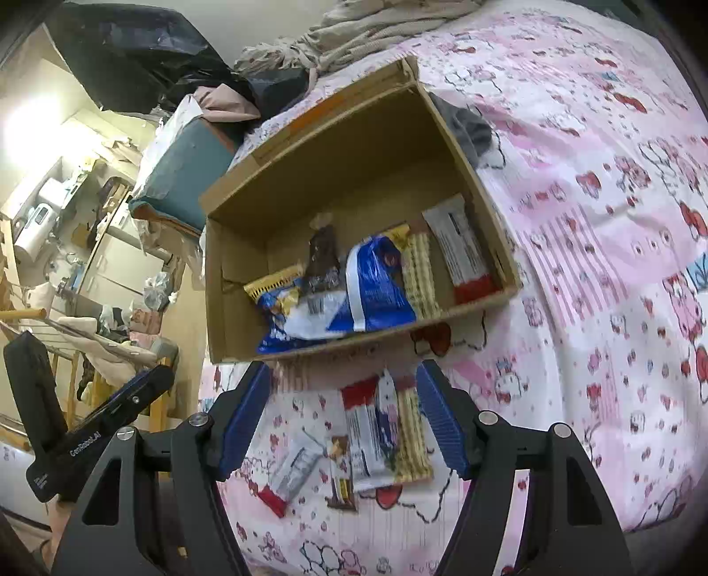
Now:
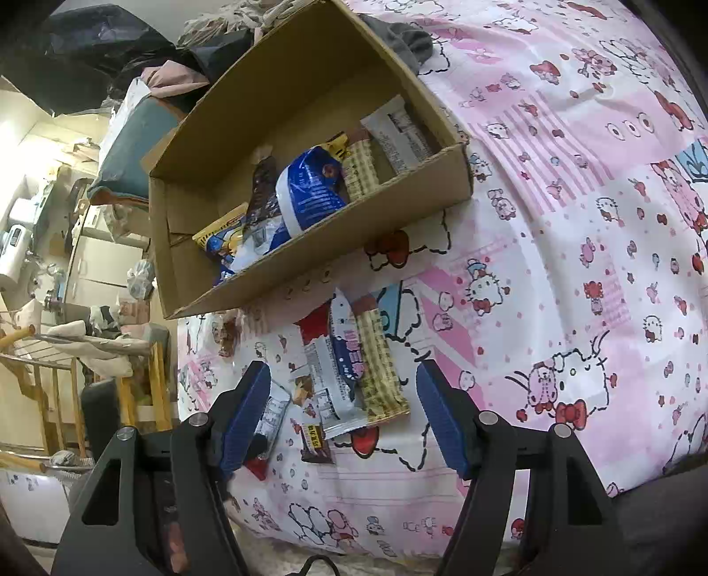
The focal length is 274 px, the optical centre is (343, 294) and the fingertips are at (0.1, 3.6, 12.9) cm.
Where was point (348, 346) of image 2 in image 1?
[389, 419]
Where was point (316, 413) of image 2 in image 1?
[348, 469]
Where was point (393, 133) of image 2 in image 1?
[451, 233]
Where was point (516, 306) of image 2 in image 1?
[530, 401]
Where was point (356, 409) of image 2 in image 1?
[387, 469]
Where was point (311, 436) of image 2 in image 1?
[341, 488]
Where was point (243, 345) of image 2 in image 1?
[280, 397]
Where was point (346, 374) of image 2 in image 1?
[385, 442]
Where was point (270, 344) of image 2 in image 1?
[308, 401]
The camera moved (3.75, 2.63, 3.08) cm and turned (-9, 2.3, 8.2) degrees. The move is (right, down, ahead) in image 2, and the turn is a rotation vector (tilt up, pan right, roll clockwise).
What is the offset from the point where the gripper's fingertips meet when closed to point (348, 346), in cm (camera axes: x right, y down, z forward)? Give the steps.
Same point in image 1: (389, 419)
Lens distortion: too large to triangulate
Depth: about 18.9 cm
Right of the camera = (x - centre x) * depth / focal length = (348 - 343) * 18.9 / 274 = 0.3 cm
Down from the camera = (y - centre y) * depth / focal length = (346 - 294) * 18.9 / 274 = 3.6 cm
Offset = (right, down, depth) - fingertips = (0.3, 3.6, 18.9) - (0.1, 3.6, 12.9) = (0.2, 0.0, 6.0) cm
If I closed now, would that point be between the fingertips? no
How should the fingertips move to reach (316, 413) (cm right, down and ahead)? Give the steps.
Same point in image 1: (348, 469)
Lens distortion: too large to triangulate
Depth: about 20.8 cm
Right of the camera: about -2.2 cm
Down from the camera: about 9.7 cm
Offset = (right, down, depth) - fingertips = (-2.2, 9.7, 20.8) - (0.1, 3.6, 12.9) = (-2.3, 6.1, 7.9) cm
If I closed now, would that point be between the fingertips? no
